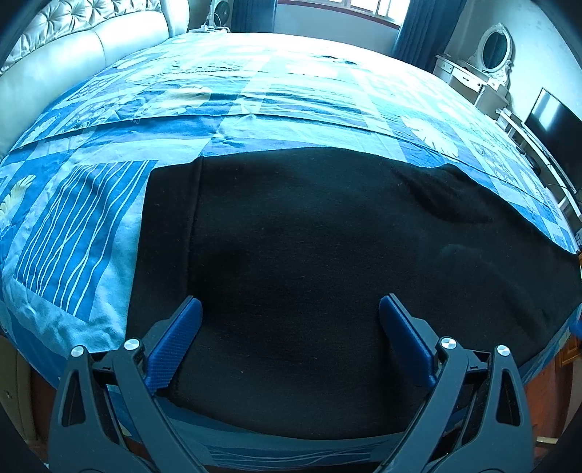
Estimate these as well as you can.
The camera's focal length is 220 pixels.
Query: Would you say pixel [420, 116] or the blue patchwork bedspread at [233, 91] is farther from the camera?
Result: Pixel [420, 116] lies farther out.
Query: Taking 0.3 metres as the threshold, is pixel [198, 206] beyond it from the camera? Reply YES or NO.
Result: NO
